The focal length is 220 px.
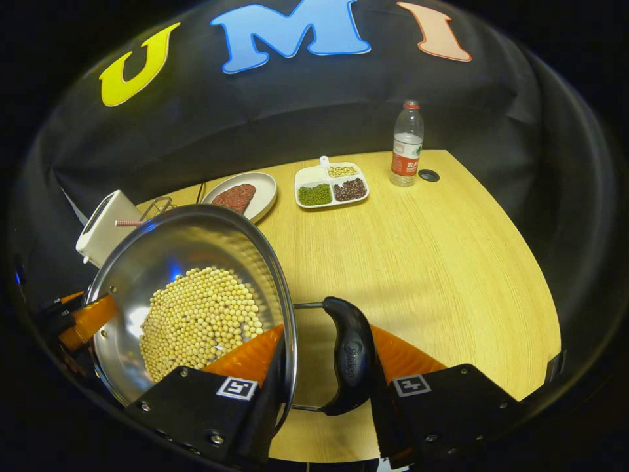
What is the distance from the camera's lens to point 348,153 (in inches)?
21.90

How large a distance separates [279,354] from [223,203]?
44.1 cm

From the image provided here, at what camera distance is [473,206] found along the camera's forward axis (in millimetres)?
370

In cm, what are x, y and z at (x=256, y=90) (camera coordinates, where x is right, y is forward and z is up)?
(-14.1, 37.2, 39.3)

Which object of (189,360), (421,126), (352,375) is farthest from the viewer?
(421,126)

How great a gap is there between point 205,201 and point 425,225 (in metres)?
0.51

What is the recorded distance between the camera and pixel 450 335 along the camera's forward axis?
222mm

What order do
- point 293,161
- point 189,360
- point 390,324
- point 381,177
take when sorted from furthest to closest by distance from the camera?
point 293,161 → point 381,177 → point 390,324 → point 189,360

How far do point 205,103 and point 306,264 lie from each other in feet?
1.65

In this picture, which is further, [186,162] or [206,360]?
[186,162]

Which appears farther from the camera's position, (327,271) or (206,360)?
(327,271)

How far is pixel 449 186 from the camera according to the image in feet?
1.38

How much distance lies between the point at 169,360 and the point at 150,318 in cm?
6.8

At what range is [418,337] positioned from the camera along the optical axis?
0.770 ft

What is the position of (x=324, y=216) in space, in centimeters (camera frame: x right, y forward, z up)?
(2.0, 42.1, 4.4)

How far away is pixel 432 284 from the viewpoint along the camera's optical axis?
0.28 m

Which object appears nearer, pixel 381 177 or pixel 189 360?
pixel 189 360

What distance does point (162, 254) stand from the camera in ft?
0.67

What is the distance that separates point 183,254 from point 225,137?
0.43m

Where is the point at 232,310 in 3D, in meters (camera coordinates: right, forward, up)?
(-0.077, 0.175, -0.078)

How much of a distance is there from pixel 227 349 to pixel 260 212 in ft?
1.05

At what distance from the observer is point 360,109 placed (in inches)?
17.19

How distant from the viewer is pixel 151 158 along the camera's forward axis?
0.46 m
